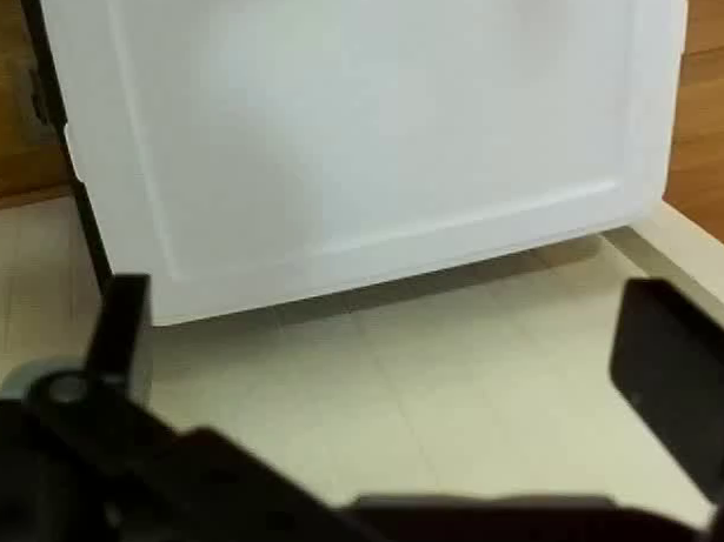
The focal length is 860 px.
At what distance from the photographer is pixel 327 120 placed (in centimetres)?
81.1

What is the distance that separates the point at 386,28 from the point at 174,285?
1.049ft

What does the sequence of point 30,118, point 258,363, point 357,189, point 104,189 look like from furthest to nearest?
point 30,118, point 258,363, point 357,189, point 104,189

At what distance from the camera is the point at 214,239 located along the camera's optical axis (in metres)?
0.836

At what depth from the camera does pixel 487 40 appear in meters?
0.821

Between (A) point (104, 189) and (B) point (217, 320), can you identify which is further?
(B) point (217, 320)

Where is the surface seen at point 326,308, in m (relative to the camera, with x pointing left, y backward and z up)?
(0.046, -1.079, -0.046)

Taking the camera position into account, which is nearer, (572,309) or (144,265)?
(144,265)

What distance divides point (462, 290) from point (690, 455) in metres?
0.951

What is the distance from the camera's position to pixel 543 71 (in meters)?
0.858

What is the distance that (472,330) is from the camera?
3.365ft

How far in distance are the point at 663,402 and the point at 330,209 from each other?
0.717 meters

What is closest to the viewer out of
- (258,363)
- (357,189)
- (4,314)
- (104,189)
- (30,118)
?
(104,189)

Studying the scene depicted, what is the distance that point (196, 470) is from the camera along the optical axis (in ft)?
0.302

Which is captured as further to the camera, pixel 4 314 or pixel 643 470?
pixel 4 314

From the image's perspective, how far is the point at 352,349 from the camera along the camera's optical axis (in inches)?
39.65

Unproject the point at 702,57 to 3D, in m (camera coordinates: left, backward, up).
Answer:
(-0.613, -1.689, 0.397)

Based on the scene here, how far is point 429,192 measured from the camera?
0.890m

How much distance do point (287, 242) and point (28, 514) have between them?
75.7 cm

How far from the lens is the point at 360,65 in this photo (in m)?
0.792

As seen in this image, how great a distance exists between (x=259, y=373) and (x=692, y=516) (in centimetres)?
43.7

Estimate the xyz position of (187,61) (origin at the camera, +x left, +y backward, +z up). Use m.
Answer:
(0.152, -0.736, 0.184)
